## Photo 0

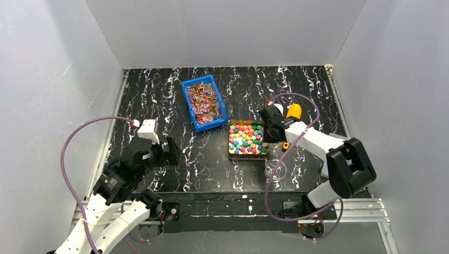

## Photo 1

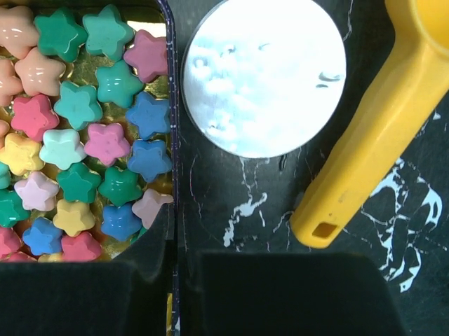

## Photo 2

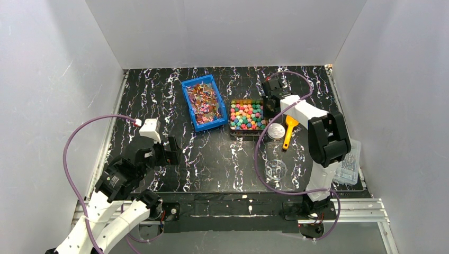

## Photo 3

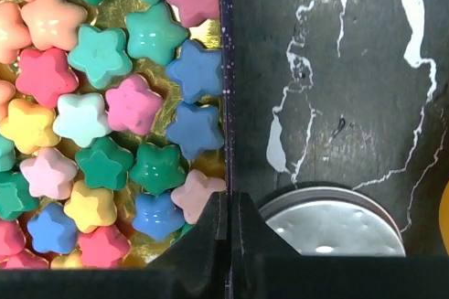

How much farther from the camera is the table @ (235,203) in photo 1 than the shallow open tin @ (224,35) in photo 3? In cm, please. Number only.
6.8
